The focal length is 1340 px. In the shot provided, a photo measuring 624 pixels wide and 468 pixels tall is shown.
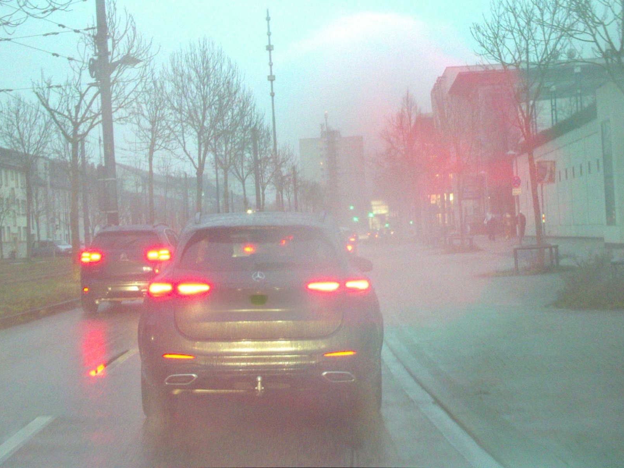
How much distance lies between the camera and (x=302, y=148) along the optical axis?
9408 millimetres

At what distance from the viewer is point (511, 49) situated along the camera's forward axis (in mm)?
34258

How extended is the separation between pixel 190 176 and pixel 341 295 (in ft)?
4.43

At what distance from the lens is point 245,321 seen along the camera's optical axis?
9.34 meters

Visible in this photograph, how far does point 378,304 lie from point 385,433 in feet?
2.91

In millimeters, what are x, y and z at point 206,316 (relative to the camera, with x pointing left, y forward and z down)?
(737, 9345, 570)

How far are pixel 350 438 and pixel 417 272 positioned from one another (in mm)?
1245

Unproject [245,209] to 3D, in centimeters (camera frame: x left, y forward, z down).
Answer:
(46, 937, -17)

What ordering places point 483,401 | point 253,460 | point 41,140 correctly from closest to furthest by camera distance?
point 253,460 < point 483,401 < point 41,140

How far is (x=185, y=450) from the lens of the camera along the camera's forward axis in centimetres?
922

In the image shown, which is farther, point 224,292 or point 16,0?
point 16,0

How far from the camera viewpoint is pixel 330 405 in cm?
929

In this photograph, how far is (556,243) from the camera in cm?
3334

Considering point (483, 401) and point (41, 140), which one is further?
point (41, 140)

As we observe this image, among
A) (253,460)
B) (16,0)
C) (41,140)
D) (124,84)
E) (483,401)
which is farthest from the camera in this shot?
(41,140)

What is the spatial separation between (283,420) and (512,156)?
56867 millimetres

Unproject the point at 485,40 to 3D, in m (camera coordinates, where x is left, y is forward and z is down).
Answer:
(-4.36, 33.59, -4.82)

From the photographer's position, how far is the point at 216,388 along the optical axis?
9.28 metres

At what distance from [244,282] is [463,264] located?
1.53 metres

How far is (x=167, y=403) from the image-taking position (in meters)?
9.25

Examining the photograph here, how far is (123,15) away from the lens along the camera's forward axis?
33622mm

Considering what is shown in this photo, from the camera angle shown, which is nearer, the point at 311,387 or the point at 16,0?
the point at 311,387

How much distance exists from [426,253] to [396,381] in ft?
3.00
